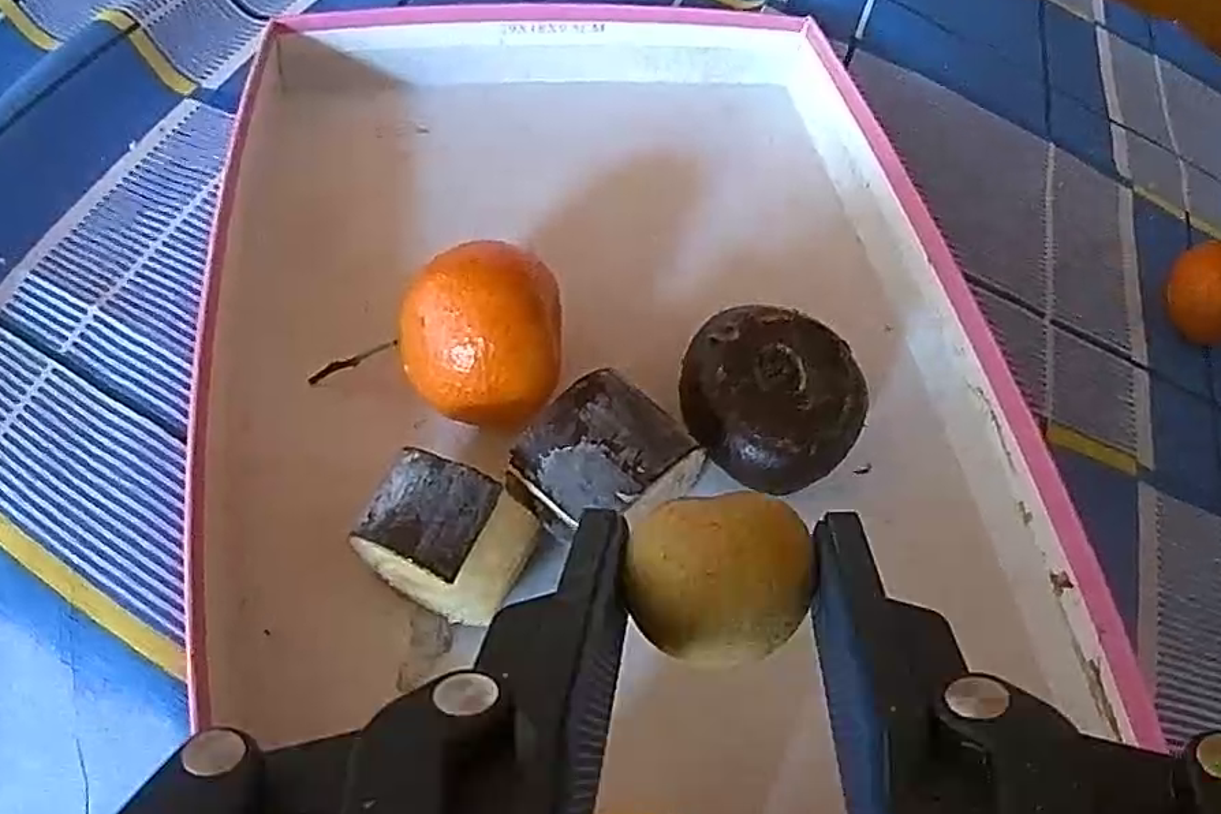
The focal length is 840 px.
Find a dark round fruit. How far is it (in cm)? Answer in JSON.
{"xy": [773, 377], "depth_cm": 19.2}
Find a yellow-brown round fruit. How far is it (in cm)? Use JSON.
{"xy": [719, 575], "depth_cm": 10.7}
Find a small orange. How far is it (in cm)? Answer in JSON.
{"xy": [1214, 292], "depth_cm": 26.9}
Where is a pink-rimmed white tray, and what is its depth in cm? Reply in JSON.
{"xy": [231, 320], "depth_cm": 17.8}
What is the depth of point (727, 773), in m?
0.157
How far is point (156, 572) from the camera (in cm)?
14.9
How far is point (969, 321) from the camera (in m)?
0.216
